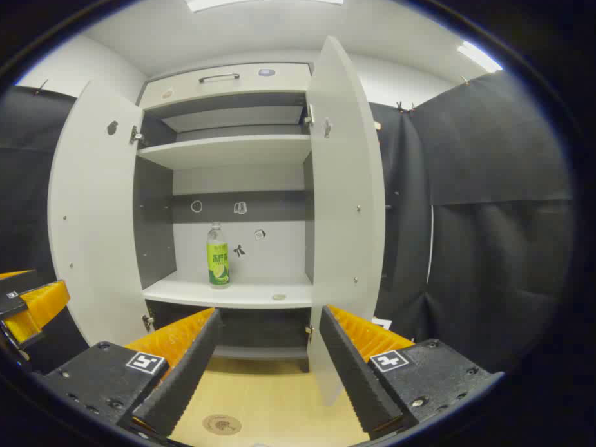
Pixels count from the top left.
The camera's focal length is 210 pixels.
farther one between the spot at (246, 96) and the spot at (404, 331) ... The spot at (404, 331)
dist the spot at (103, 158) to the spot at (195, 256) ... 8.2 inches
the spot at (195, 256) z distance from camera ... 10.8 inches
